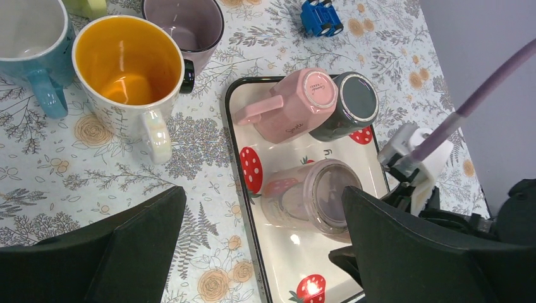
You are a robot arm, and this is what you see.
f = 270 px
If the handle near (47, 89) and the pink mug swapped places, would the handle end up farther left in the picture? Answer: no
Pushing the handle over toward the pink mug: right or left, camera view? Answer: right
